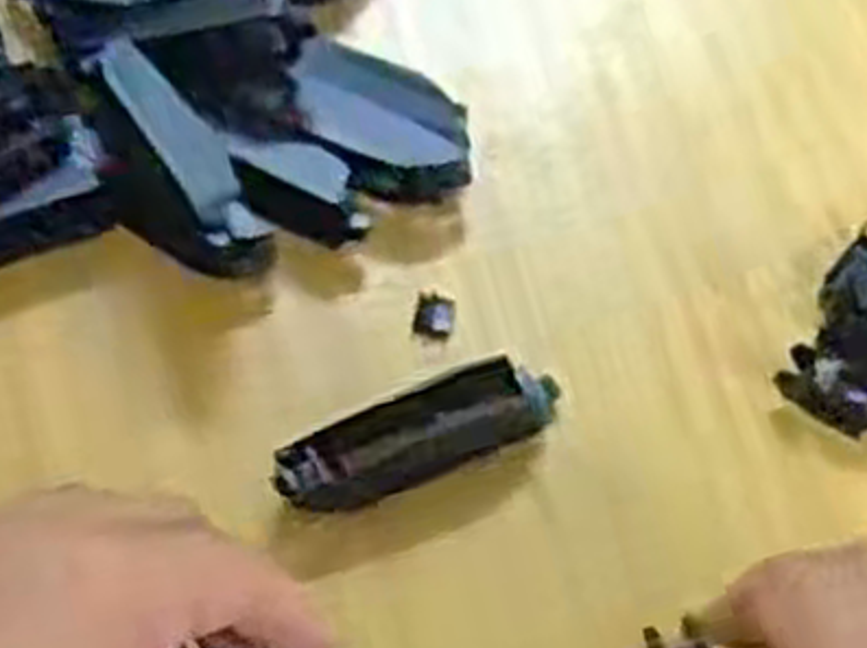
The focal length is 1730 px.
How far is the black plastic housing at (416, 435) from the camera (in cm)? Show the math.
Endpoints: (279, 494), (552, 379)
True size: about 7.2 cm
Size in the image = sqrt((552 - 279)^2 + (494 - 379)^2) = 296 px
Depth = focal length * true size / size in the image = 1730 * 7.2 / 296 = 42.1 cm
